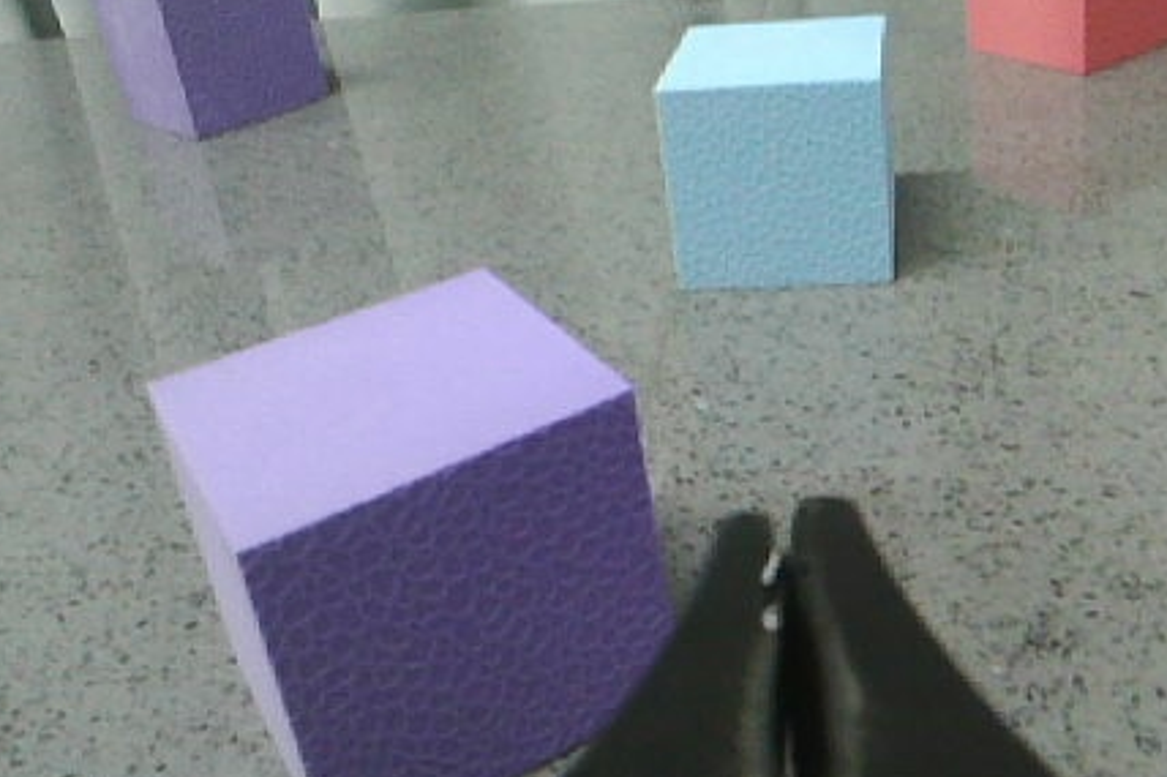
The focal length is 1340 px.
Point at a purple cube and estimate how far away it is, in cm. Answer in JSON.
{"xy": [413, 475], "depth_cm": 19.2}
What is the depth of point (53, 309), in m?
0.402
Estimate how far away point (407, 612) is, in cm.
19.6
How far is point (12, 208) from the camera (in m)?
0.484
